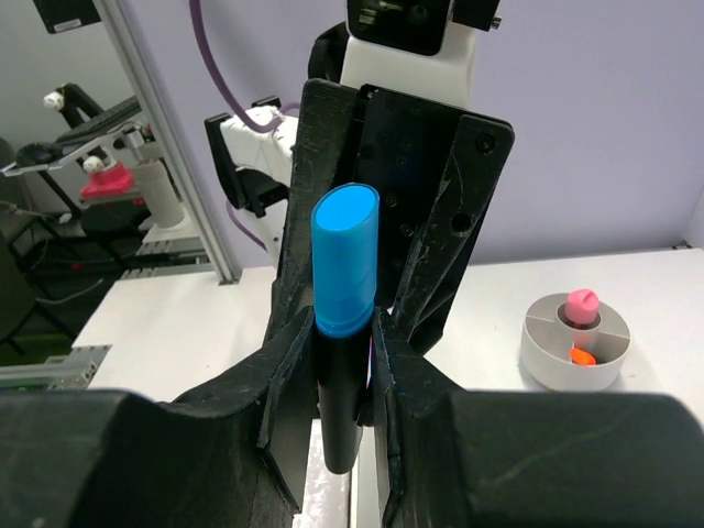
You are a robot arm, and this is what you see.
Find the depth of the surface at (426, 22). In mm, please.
170 millimetres
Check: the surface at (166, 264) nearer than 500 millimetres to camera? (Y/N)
N
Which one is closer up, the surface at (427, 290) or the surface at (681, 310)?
The surface at (427, 290)
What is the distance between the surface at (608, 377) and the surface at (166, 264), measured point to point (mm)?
1004 millimetres
